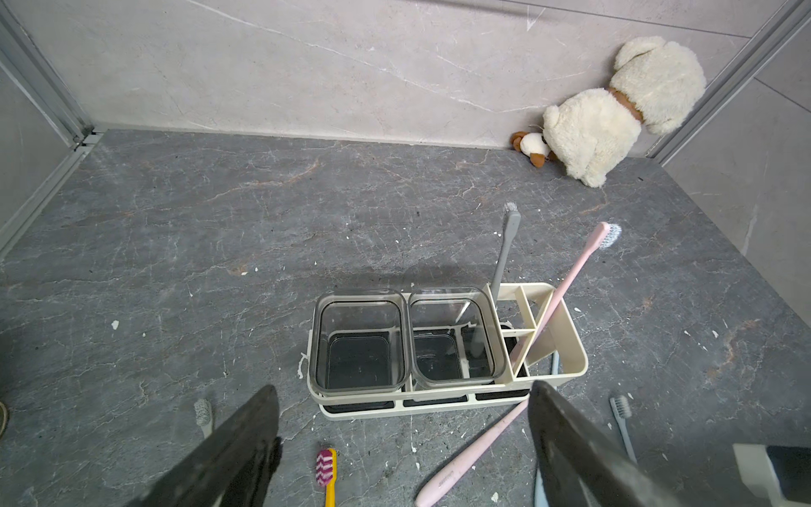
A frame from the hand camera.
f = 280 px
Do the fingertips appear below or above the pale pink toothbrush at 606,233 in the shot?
Below
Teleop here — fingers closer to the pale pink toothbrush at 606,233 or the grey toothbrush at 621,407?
The pale pink toothbrush
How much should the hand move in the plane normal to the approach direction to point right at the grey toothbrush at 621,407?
25.2 cm right, 22.3 cm down
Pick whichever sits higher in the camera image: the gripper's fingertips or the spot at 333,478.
The gripper's fingertips
